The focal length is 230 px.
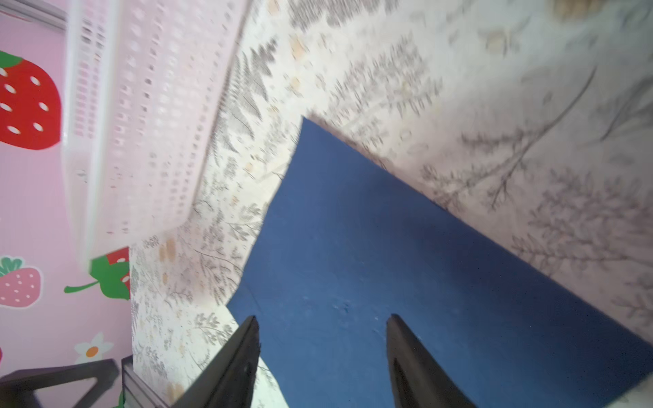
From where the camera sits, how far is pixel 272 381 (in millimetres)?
210

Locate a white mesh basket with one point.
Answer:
[141,123]

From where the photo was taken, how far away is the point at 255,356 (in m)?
0.09

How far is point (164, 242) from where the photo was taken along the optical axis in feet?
1.22

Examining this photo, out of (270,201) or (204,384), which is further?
(270,201)

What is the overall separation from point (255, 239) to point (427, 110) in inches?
7.04

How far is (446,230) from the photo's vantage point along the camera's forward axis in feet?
0.40

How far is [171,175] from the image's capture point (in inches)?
9.85

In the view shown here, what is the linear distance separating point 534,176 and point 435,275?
0.207 ft

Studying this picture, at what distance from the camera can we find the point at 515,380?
103 mm

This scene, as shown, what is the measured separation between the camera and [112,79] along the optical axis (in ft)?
0.54

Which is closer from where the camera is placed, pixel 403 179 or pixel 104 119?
pixel 403 179

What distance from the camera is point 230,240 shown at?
0.25 m

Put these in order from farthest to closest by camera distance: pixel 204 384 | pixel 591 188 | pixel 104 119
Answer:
pixel 104 119
pixel 591 188
pixel 204 384

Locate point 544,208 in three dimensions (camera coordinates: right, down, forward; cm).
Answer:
(9.7, 0.4, 10.0)

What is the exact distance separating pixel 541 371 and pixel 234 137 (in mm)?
277

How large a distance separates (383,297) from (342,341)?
0.154ft

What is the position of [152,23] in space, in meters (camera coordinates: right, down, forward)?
(-0.129, -0.124, 0.173)
